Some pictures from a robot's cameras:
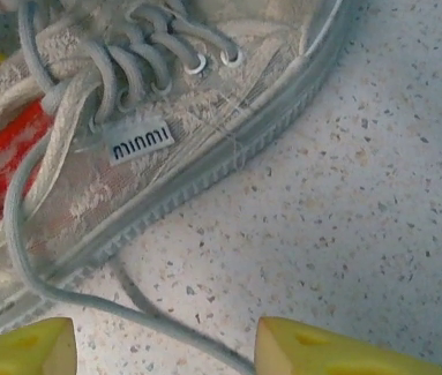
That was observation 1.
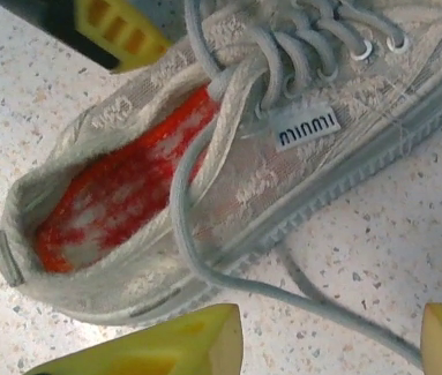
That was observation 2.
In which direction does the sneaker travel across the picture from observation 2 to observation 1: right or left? Left.
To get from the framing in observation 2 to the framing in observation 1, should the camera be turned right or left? Right.
